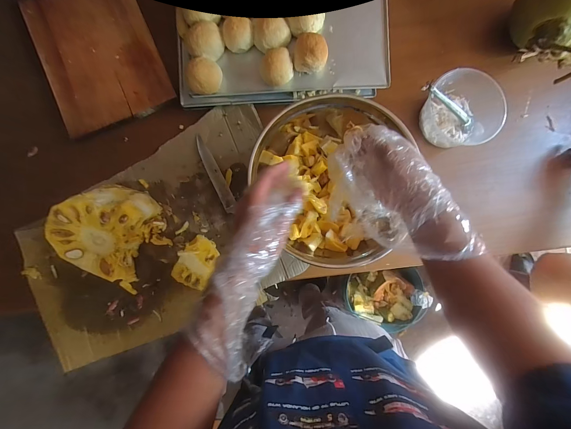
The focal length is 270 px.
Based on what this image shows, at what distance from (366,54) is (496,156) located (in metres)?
0.40

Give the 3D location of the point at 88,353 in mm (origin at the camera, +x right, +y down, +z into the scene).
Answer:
(-432, 304, 593)

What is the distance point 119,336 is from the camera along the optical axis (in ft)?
1.97

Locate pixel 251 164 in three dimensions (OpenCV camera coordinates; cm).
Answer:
(-6.1, -8.8, 48.2)

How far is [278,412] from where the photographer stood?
0.863ft

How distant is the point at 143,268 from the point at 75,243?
142mm

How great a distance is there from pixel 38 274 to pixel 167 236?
0.29 metres

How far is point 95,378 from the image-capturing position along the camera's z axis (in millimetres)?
1480

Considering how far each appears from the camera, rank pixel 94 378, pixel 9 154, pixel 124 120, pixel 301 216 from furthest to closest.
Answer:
pixel 94 378
pixel 9 154
pixel 124 120
pixel 301 216

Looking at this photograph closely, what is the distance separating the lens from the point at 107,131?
24.49 inches

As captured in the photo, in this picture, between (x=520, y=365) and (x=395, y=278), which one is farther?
(x=395, y=278)

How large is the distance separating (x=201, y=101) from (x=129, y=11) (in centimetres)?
28.7

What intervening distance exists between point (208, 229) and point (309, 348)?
1.170ft

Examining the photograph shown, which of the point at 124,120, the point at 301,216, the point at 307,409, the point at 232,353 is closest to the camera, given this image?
the point at 307,409

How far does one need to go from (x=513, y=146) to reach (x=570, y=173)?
161 mm

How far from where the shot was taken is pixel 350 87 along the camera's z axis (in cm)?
62.3

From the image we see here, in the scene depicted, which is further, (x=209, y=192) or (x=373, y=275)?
(x=373, y=275)

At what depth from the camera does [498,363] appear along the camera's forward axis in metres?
0.29

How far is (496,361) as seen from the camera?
0.950 ft

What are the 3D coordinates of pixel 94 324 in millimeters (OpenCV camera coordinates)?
(-427, 244, 602)

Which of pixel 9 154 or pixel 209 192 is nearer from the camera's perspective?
pixel 209 192

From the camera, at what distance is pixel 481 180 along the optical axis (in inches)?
26.27

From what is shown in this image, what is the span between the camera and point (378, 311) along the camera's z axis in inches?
45.04
